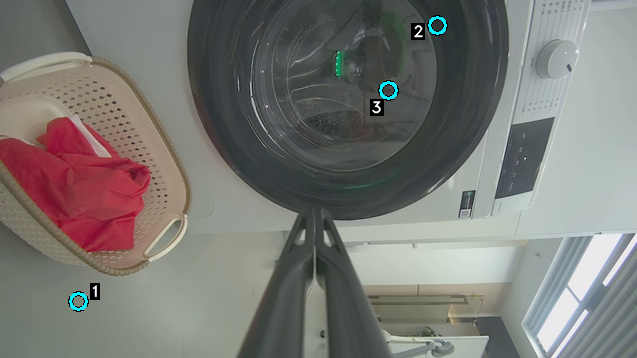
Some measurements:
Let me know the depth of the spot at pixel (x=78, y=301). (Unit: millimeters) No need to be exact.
383 mm

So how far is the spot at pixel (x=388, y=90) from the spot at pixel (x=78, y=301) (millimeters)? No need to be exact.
621 mm

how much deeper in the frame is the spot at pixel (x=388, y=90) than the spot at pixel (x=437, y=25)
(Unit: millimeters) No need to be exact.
92 mm

